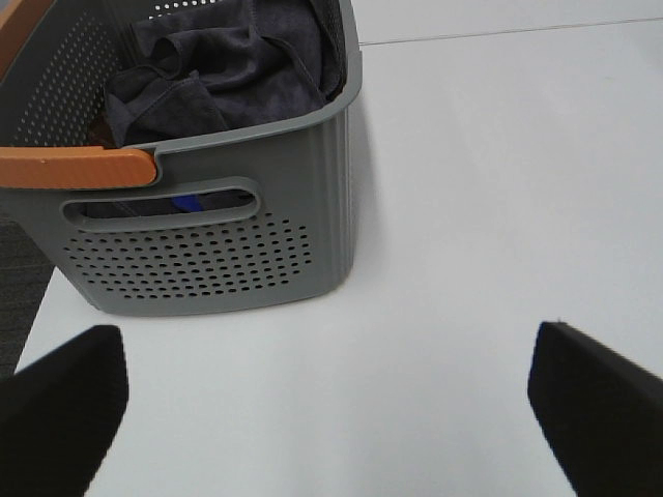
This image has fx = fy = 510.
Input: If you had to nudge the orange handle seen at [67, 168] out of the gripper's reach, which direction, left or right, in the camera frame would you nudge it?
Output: left
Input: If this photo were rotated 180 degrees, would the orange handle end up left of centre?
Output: no
